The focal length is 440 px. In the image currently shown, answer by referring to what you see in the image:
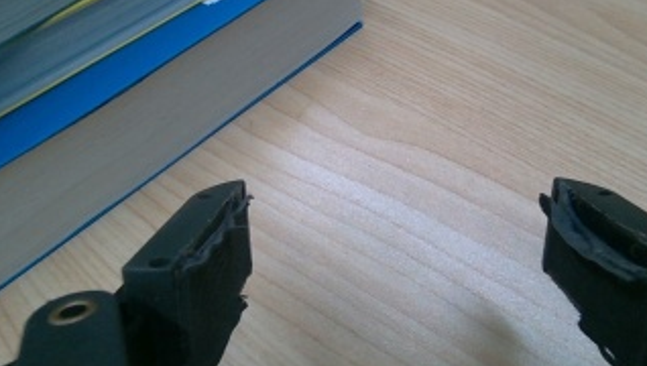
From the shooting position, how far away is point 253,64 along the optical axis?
155mm

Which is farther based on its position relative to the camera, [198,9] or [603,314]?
[198,9]

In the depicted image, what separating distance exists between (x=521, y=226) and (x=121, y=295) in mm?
109

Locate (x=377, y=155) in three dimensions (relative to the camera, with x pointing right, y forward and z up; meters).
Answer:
(0.018, 0.149, 0.009)

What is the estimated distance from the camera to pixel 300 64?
17.1cm

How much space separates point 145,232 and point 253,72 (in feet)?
0.210

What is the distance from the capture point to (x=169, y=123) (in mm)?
143

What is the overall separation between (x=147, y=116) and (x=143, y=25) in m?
0.028

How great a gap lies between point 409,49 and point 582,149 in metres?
0.076

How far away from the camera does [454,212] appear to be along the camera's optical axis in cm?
13.4

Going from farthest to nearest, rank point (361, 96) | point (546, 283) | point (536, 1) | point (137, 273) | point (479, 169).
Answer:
point (536, 1), point (361, 96), point (479, 169), point (546, 283), point (137, 273)

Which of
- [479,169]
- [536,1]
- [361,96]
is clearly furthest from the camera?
[536,1]

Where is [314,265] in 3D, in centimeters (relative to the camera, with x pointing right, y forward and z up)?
(-0.2, 12.9, -2.4)

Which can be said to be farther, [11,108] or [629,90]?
[629,90]

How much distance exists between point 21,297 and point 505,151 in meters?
0.153

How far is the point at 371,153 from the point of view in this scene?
149 millimetres

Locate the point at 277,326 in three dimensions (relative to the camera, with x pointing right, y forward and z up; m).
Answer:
(-0.012, 0.120, -0.038)

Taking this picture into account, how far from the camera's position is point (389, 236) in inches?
5.18

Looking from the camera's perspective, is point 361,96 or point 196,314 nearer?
point 196,314

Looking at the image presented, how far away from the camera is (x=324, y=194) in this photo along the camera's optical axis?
0.466 feet

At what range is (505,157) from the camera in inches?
5.66

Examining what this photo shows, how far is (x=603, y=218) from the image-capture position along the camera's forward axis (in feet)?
0.238

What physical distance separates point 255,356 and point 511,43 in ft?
0.492
